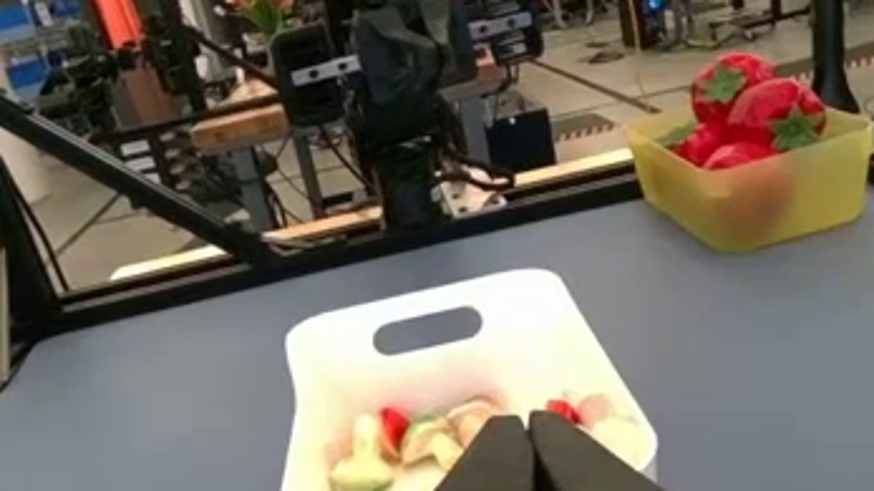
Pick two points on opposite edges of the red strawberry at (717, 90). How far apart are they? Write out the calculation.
Real size ≈ 6.5 cm
Opposite edges: (692, 113), (756, 56)
Size in the image = √((756 − 692)² + (113 − 56)²) = 86 px
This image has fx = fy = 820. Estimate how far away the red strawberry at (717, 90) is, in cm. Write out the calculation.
Depth = focal length × real size ÷ size in the image = 820 × 6.5 ÷ 86 = 62.0 cm
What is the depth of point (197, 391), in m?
0.547
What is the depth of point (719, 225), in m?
0.575
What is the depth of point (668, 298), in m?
0.532
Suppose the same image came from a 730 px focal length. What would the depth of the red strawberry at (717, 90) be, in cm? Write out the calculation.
Depth = focal length × real size ÷ size in the image = 730 × 6.5 ÷ 86 = 55.2 cm
